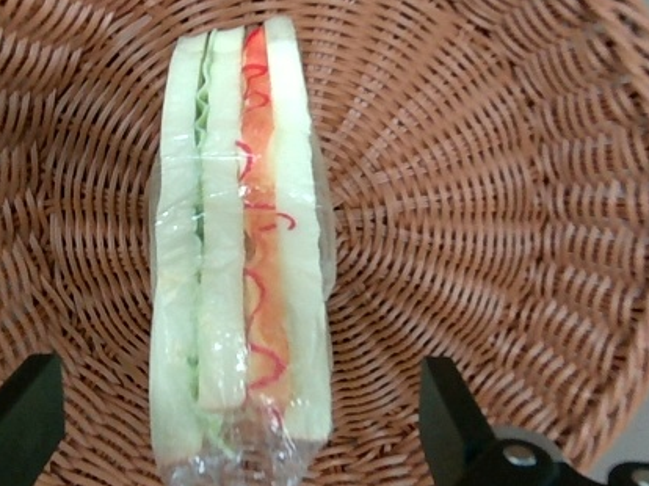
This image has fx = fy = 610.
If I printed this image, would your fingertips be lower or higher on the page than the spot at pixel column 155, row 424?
higher

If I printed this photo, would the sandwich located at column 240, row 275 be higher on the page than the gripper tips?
yes

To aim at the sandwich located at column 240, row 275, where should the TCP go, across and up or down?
left 0.2 centimetres, up 2.2 centimetres

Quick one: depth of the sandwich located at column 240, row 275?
16.9 centimetres

